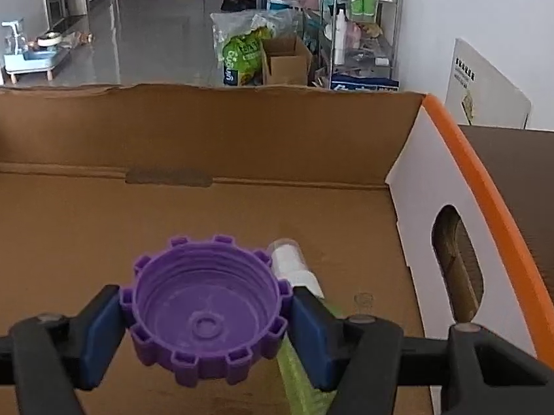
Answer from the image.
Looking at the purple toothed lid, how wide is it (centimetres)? 4.4
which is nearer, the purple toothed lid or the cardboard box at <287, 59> purple toothed lid
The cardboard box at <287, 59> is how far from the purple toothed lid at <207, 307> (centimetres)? 191.7
